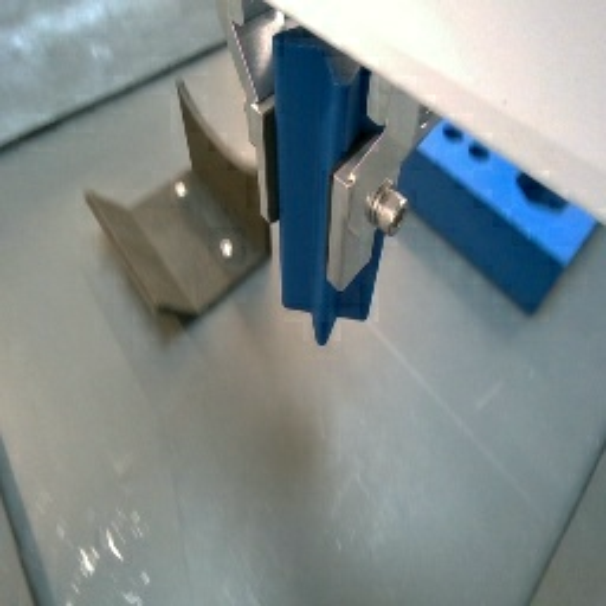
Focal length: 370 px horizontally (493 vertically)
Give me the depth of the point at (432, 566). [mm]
Around 216 millimetres.
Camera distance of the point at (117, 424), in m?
Around 0.254 metres.
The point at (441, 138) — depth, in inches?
Around 12.7 inches.
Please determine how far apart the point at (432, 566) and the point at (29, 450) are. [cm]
Around 26.3 centimetres.
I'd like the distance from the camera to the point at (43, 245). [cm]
Around 32.9 centimetres.
